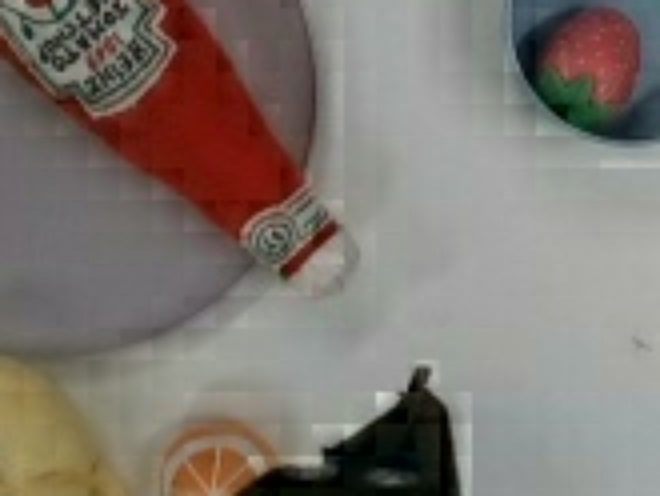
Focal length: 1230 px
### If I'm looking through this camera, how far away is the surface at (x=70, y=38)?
roughly 50.6 centimeters

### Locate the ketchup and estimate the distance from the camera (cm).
(x=130, y=66), 50.7 centimeters

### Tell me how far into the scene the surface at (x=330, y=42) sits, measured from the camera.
roughly 55.9 centimeters

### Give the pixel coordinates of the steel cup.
I don't see a steel cup.

